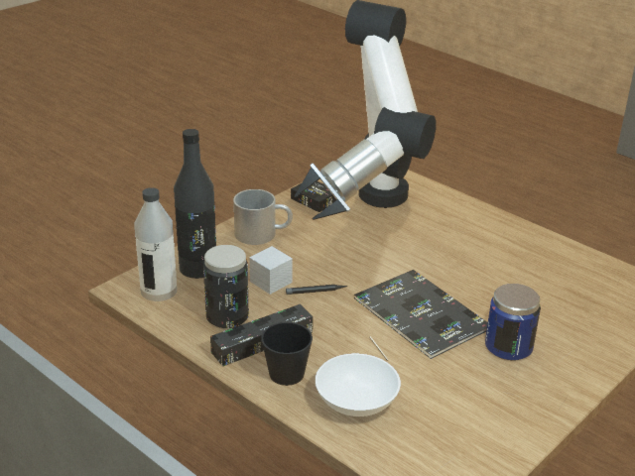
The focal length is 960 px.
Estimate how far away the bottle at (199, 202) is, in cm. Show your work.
Physical size ~ 7.3 cm
Endpoints: (175, 204), (214, 202)
Size in pixels = sqrt((214 - 175)**2 + (204 - 202)**2) = 39 px
Depth = focal length * physical size / size in pixels = 960 * 7.3 / 39 = 179.7 cm
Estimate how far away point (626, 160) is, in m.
3.649
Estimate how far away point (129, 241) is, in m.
3.103
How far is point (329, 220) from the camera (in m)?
2.089
